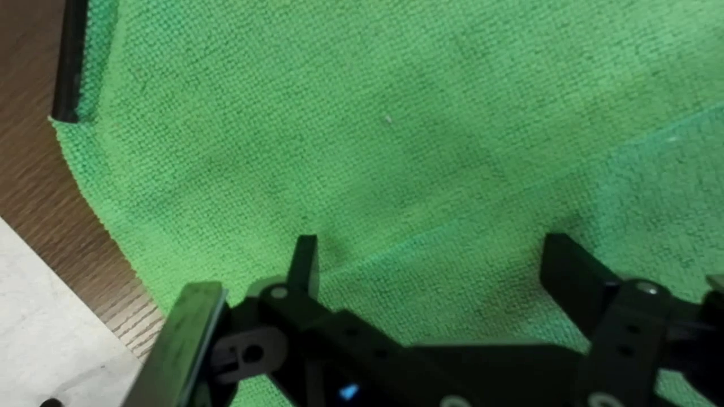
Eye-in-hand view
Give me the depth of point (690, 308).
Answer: About 11.4cm.
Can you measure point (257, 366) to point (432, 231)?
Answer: About 8.2cm.
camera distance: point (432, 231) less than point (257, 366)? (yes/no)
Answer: No.
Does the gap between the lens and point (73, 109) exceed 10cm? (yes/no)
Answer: Yes.
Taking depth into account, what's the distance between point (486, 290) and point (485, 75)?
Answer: About 8.1cm.
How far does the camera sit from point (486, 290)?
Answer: About 16.3cm.
